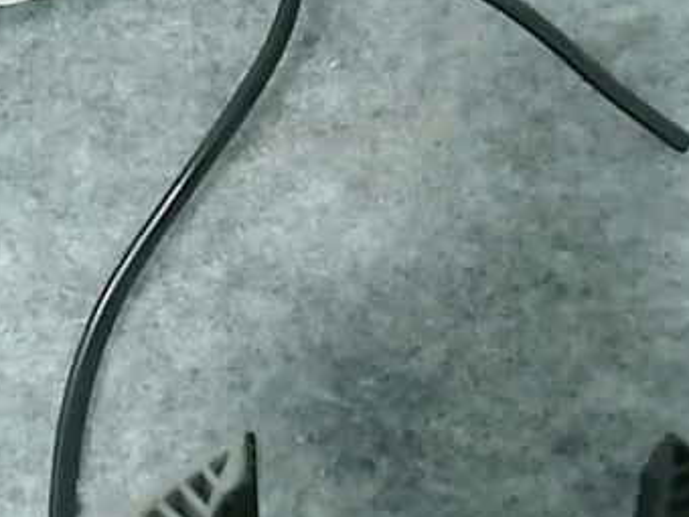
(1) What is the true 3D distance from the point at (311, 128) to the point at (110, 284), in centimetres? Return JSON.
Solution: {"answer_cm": 4.9}
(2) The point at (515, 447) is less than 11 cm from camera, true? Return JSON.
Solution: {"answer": false}
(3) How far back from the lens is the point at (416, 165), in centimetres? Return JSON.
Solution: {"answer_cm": 17.7}
